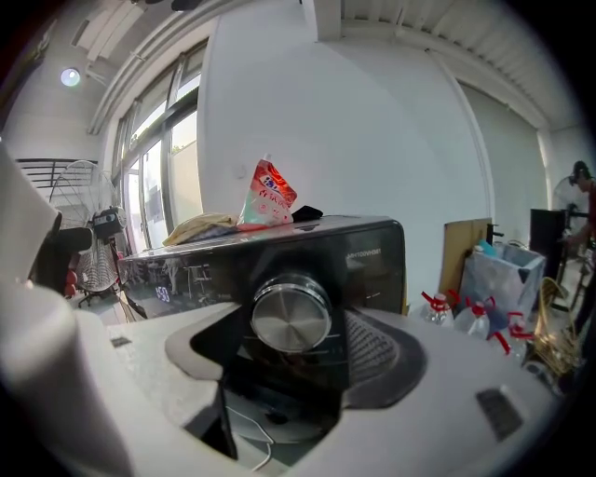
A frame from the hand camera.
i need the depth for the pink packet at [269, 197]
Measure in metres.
0.373
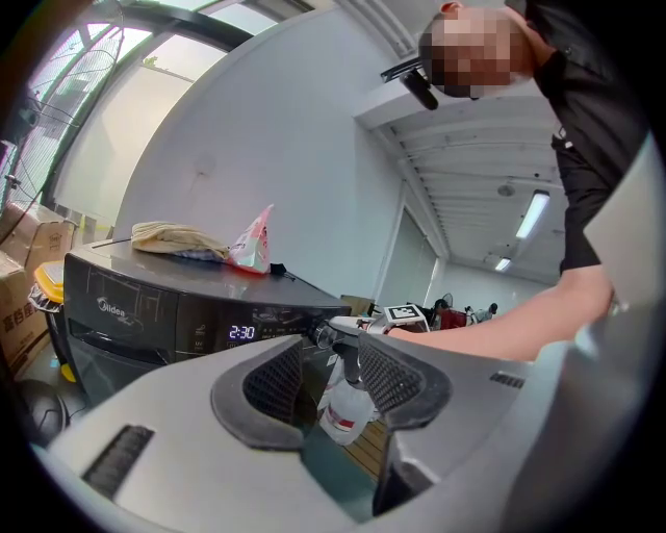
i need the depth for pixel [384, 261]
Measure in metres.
1.906
